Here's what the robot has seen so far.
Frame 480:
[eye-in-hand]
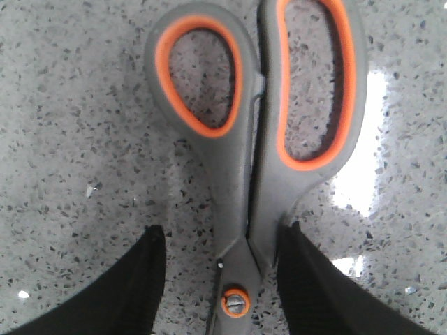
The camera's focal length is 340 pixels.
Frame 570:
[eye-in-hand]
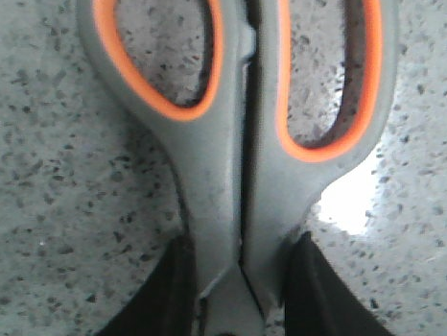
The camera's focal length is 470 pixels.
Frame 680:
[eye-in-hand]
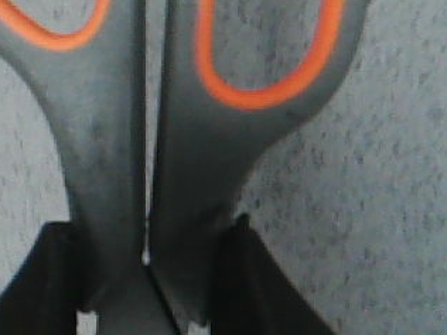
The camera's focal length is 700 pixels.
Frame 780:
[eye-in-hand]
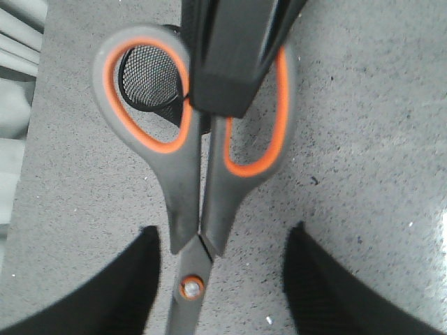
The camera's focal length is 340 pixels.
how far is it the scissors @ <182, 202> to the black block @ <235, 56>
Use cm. 5.9 cm.
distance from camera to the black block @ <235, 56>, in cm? 11.3 cm.
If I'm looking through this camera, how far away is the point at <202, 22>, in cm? 10.9 cm.
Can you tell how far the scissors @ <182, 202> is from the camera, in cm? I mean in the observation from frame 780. 13.4 cm.
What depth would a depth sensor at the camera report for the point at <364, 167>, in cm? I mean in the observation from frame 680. 32.0 cm.
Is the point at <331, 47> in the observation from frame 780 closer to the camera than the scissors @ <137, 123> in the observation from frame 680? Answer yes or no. No.
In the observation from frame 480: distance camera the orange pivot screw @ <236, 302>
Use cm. 13.0 cm.
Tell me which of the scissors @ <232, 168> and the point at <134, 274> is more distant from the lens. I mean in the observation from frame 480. The scissors @ <232, 168>.
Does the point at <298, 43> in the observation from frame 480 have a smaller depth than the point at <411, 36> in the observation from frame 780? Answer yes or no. Yes.
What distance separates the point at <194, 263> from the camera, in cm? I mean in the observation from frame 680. 12.1 cm.
